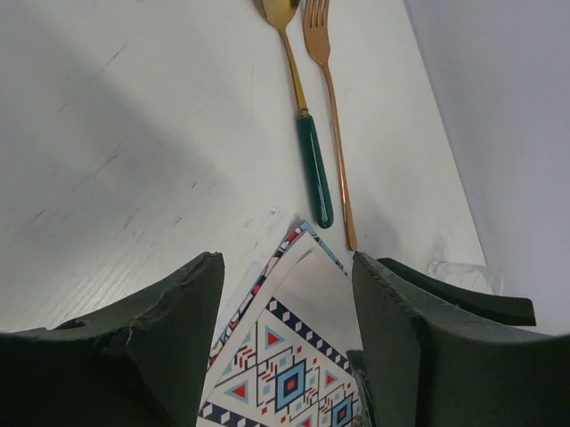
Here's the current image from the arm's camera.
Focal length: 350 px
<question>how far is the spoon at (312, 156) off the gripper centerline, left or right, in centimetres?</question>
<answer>1.7 centimetres to the right or so.</answer>
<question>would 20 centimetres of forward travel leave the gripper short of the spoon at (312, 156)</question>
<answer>Nope.</answer>
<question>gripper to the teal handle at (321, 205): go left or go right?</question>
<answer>That's right.</answer>
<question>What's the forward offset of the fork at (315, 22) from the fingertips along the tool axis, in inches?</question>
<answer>6.6 inches more.</answer>
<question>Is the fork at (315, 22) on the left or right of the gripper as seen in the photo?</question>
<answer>Going by the photo, right.</answer>
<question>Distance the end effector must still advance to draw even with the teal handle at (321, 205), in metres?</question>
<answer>Around 0.089 metres to go.</answer>
